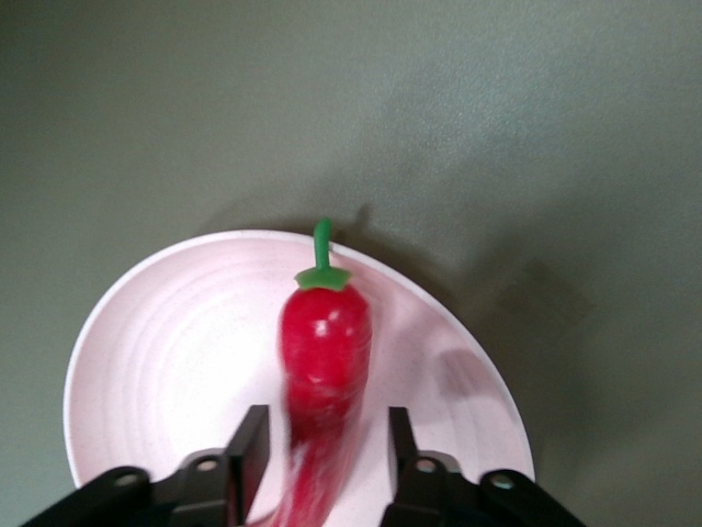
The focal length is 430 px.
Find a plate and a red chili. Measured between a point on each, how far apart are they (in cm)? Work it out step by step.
Plate: pixel (166, 351), depth ≈ 18.7 cm
Red chili: pixel (326, 351), depth ≈ 13.1 cm
Difference in the image plane ≈ 7.6 cm
Depth difference = 18.7 - 13.1 = 5.6 cm
Total distance = √(difference in the image plane² + depth difference²) = √(7.6² + 5.6²) = 9.4 cm
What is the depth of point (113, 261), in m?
0.194
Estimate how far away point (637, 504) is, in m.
0.162
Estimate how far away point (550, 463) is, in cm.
16.7
